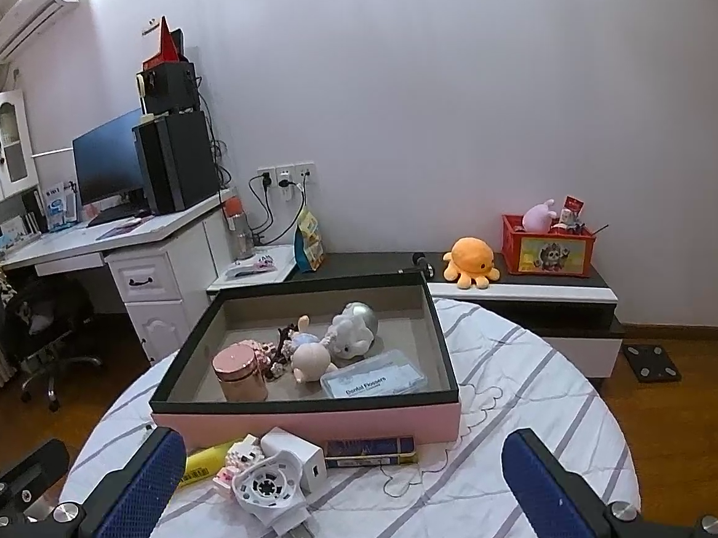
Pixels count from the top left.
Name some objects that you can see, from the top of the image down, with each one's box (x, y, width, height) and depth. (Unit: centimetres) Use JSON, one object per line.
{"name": "black computer monitor", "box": [73, 109, 71, 95], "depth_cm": 138.5}
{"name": "small plush doll", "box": [522, 199, 37, 35], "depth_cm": 117.3}
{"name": "red storage box", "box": [502, 215, 94, 62], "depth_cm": 117.5}
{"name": "orange octopus plush", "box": [443, 237, 57, 53], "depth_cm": 118.4}
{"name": "pink and black box", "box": [150, 272, 311, 179], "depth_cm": 39.5}
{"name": "small plush doll", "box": [322, 314, 53, 44], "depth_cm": 41.4}
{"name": "small plush doll", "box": [292, 341, 45, 43], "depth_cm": 38.8}
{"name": "pink jar", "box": [212, 344, 56, 58], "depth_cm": 35.7}
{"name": "white power adapter", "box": [260, 427, 67, 68], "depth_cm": 28.1}
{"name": "small plush doll", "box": [212, 435, 53, 65], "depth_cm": 28.4}
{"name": "yellow tube", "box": [178, 439, 62, 49], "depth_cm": 30.3}

